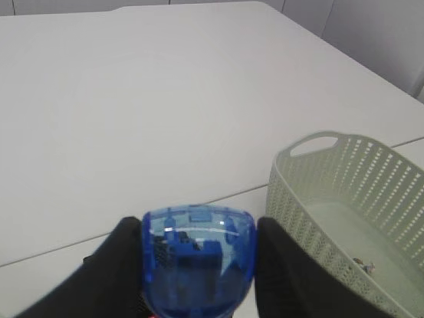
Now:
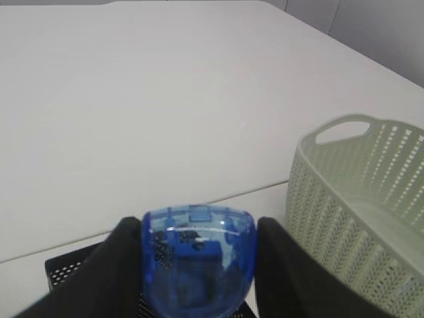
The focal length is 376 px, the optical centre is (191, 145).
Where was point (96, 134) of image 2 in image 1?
[108, 142]
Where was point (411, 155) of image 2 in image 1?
[372, 164]
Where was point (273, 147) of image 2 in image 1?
[261, 152]
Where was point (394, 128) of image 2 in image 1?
[358, 141]
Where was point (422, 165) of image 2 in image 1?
[381, 172]
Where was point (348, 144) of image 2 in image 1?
[319, 155]
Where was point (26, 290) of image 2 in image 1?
[58, 275]
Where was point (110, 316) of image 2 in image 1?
on the gripper
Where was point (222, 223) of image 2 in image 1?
moved
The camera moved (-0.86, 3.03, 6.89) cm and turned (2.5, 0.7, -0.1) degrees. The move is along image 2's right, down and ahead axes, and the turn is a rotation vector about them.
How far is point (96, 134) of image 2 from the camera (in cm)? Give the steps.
In image 1: (108, 142)
Lens distortion: small
Without the rotation = (108, 142) rotated by (-2.5, -0.7, 0.1) degrees = (103, 158)
Disparity in y = 158 − 134 = 24 px
Pixels from centre = 158 − 145 = 13 px
Depth = (focal length × move down − pixels from centre × move ahead) ÷ disparity = (376 × 3.03 − 13 × 6.89) ÷ 24 = (1139.28 − 89.57) ÷ 24 = 1049.71 ÷ 24 = 43.7 cm
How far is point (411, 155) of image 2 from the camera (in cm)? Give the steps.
In image 1: (372, 164)
Lens distortion: small
Without the rotation = (372, 164) rotated by (-2.5, -0.7, 0.1) degrees = (367, 181)
Disparity in x = 367 − 411 = -44 px
Pixels from centre = 367 − 191 = 176 px
Depth = (focal length × move right − pixels from centre × move ahead) ÷ disparity = (376 × (-0.86) − 176 × 6.89) ÷ (-44) = (-323.36 − 1212.64) ÷ (-44) = -1536 ÷ (-44) = 34.9 cm
